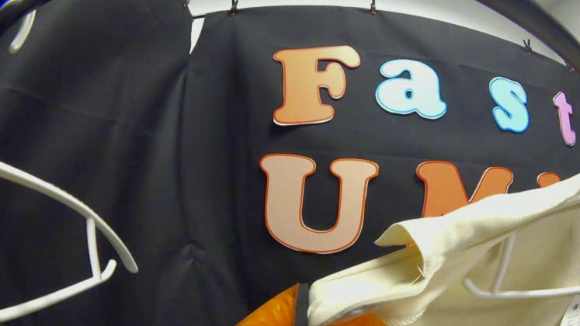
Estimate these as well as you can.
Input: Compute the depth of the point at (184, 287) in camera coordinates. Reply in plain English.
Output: The estimated depth of the point at (184, 287) from the camera is 0.637 m.
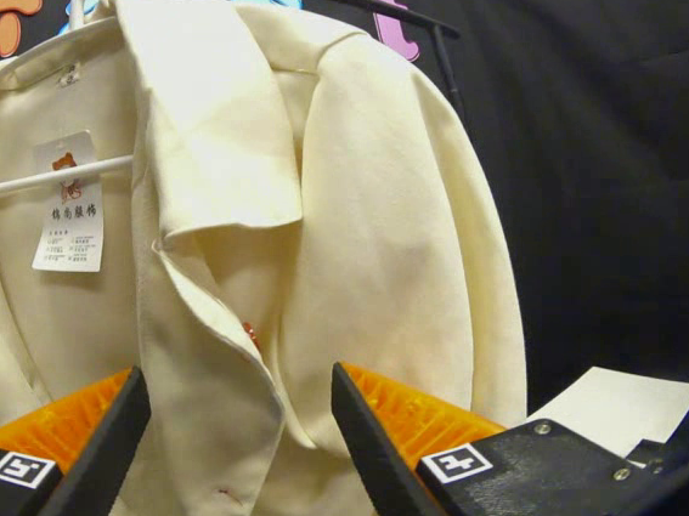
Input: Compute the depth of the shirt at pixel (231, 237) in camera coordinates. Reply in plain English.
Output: The estimated depth of the shirt at pixel (231, 237) from the camera is 0.151 m.
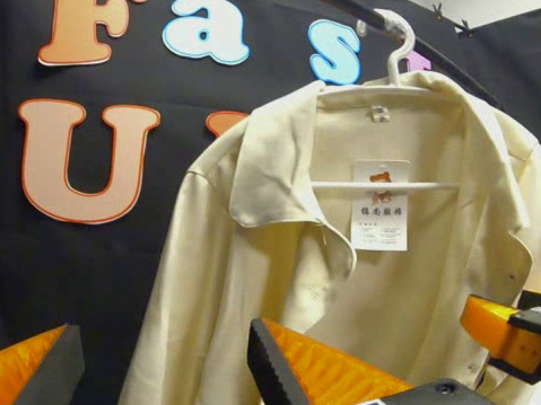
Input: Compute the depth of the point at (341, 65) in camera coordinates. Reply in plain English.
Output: The estimated depth of the point at (341, 65) from the camera is 1.013 m.
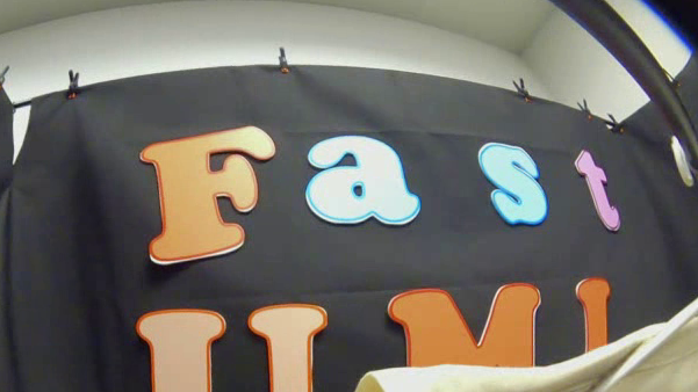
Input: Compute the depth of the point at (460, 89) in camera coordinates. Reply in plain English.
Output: The estimated depth of the point at (460, 89) from the camera is 1.136 m.
